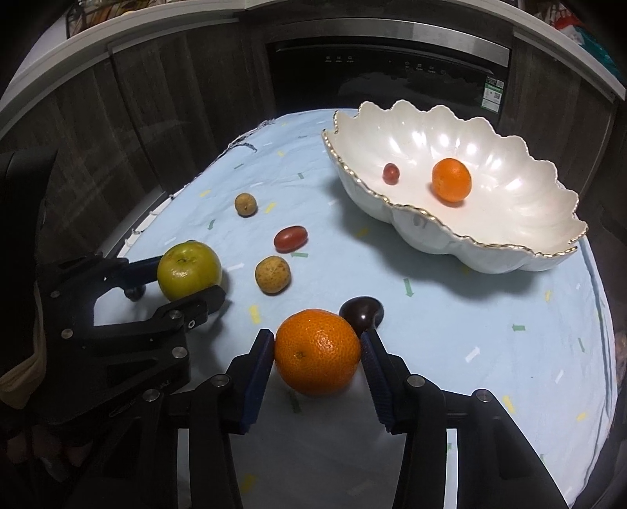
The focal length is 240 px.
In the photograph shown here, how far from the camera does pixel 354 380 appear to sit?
13.3 cm

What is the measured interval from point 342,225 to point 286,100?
1.823 ft

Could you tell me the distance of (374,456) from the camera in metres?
0.104

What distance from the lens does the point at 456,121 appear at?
0.252 metres

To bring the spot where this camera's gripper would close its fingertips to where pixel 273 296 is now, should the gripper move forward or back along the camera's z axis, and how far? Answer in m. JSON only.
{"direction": "forward", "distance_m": 0.045}

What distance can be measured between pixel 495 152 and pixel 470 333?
0.848 feet

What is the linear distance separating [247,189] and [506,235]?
280mm

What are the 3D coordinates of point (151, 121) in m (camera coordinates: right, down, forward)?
(-0.311, -0.281, 0.313)

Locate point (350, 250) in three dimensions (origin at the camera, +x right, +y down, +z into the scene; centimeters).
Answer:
(2.8, -1.7, 19.5)

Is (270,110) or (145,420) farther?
(270,110)

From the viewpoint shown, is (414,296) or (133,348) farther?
(414,296)

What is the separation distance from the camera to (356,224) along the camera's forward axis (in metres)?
0.212

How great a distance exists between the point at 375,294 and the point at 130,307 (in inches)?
8.42

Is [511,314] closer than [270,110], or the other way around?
[511,314]

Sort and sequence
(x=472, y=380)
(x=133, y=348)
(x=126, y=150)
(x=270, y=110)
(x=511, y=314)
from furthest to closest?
1. (x=270, y=110)
2. (x=126, y=150)
3. (x=511, y=314)
4. (x=472, y=380)
5. (x=133, y=348)

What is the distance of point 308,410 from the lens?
124 millimetres

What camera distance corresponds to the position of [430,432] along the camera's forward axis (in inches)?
2.05

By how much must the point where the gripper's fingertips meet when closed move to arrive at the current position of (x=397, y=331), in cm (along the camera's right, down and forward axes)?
(5.2, 0.4, 2.1)

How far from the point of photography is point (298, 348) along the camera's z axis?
0.108 metres

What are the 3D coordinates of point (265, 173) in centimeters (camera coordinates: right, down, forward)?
(-6.2, -11.8, 27.4)

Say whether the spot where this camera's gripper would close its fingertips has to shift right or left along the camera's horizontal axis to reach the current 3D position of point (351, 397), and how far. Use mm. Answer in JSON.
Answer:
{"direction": "right", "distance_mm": 19}

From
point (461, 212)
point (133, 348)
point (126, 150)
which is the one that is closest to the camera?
point (133, 348)

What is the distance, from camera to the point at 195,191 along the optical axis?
264 millimetres

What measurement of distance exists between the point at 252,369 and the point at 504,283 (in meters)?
0.202

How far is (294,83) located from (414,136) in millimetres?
425

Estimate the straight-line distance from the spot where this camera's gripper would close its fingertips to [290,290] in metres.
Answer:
0.056

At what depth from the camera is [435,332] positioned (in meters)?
0.147
